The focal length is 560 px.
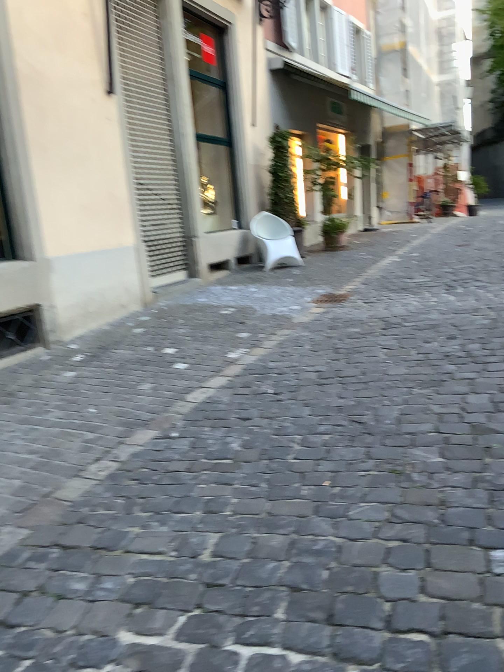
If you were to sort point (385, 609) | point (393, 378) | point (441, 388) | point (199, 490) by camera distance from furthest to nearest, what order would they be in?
point (393, 378), point (441, 388), point (199, 490), point (385, 609)

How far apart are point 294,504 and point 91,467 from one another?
1.15m

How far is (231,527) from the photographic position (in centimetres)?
215

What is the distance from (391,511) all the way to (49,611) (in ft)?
4.08

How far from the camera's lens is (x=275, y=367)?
3.93 m

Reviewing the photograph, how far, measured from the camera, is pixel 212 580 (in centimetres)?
188

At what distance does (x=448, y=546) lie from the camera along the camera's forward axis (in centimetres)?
185

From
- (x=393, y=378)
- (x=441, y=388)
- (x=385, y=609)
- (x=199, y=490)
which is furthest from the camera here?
(x=393, y=378)

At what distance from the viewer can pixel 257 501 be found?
90.9 inches

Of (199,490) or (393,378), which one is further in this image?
(393,378)

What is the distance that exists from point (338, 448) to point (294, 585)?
925 mm

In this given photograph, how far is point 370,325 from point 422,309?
1.98 ft

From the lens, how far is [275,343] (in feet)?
14.8

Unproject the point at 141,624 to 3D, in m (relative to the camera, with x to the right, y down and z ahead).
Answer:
(-0.34, 0.92, 1.73)

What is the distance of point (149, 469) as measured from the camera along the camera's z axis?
2.74m

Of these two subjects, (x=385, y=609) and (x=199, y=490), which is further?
(x=199, y=490)

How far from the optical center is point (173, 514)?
2.32 m

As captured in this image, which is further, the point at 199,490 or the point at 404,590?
the point at 199,490

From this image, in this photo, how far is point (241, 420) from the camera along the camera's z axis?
316 cm

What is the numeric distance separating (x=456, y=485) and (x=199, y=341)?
115 inches

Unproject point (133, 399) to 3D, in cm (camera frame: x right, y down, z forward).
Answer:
(-77, 46, 367)

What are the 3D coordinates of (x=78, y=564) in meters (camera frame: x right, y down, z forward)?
(-0.64, 0.88, 2.09)

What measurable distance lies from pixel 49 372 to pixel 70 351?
49cm
